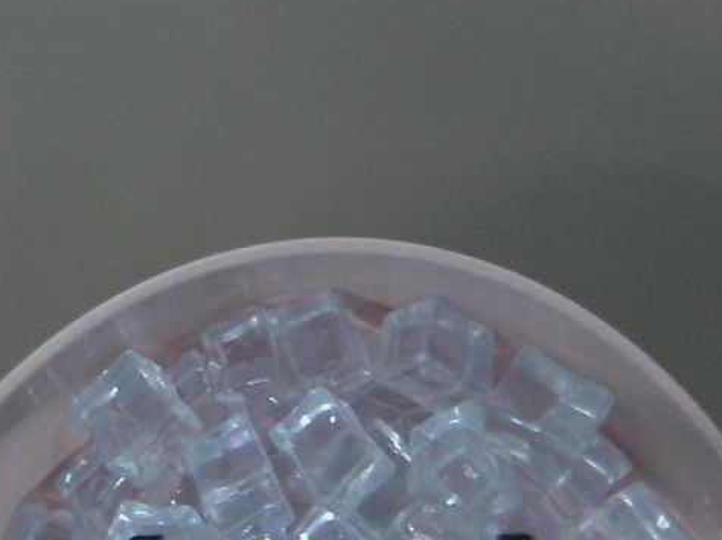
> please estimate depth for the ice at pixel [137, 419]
18.5 cm from the camera.
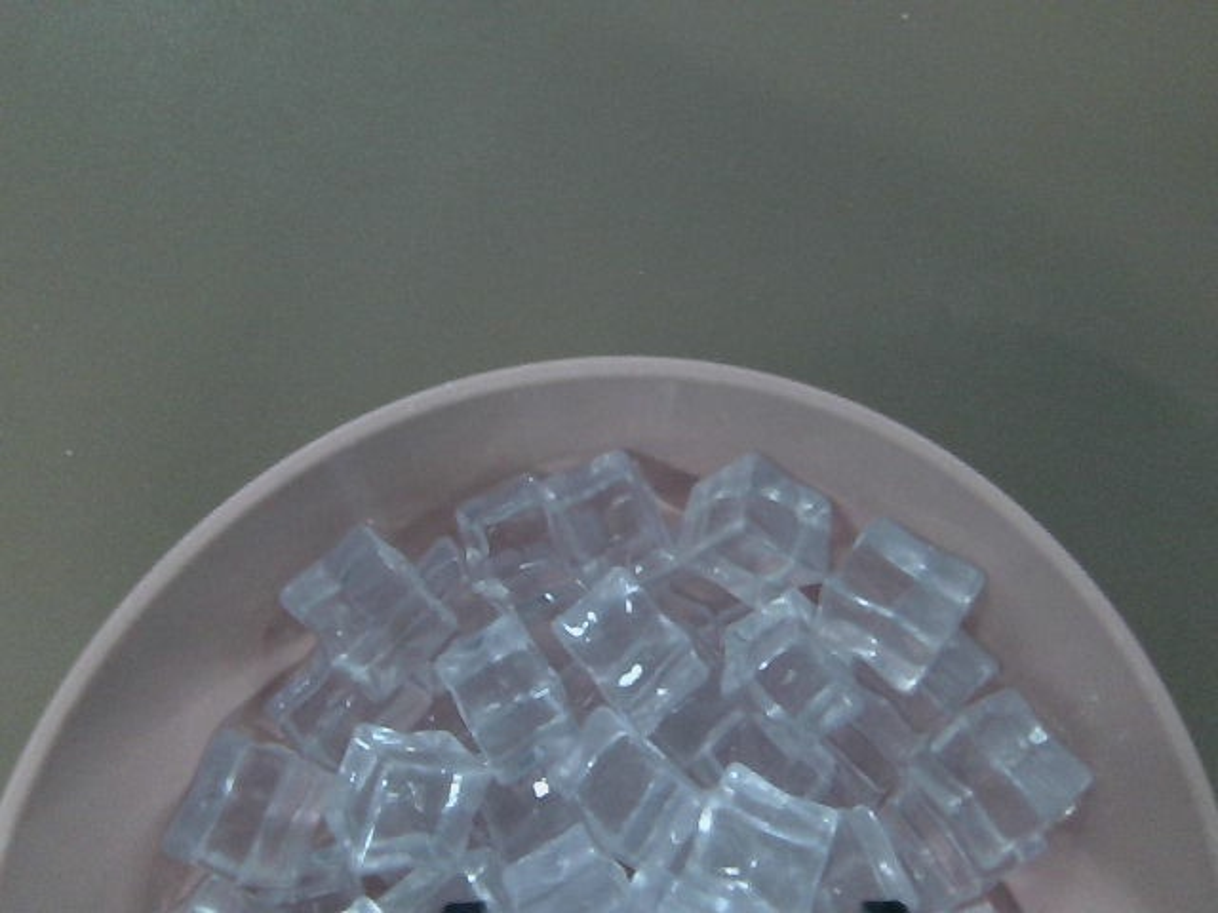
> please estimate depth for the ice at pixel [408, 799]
17.5 cm from the camera.
